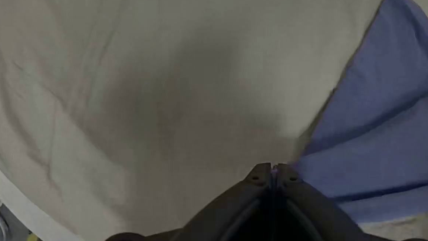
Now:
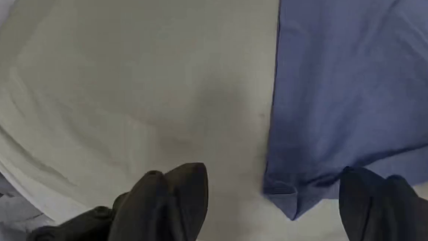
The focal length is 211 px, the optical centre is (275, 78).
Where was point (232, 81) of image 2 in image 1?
[198, 90]
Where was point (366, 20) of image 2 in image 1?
[386, 56]
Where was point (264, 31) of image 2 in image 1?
[263, 32]
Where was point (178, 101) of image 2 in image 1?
[123, 95]
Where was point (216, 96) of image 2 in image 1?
[171, 104]
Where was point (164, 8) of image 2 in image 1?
out of view
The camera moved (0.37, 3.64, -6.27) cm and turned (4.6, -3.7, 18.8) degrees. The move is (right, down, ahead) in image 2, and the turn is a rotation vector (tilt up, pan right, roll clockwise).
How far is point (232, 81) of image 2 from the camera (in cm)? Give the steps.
In image 1: (198, 90)
Lens distortion: small
With the camera's turn undone = (198, 90) rotated by (-4.6, 3.7, -18.8) degrees = (223, 128)
Disparity in y = 128 - 81 = 47 px
Pixels from centre = 128 - 78 = 50 px
Depth = (focal length * move down - pixels from centre * move ahead) / disparity = (211 * 3.64 - 50 * (-6.27)) / 47 = (768.04 - (-313.5)) / 47 = 1081.54 / 47 = 23.0 cm
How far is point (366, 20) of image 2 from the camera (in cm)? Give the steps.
In image 1: (386, 56)
Lens distortion: too large to triangulate
Depth by eye ≈ 32.2 cm
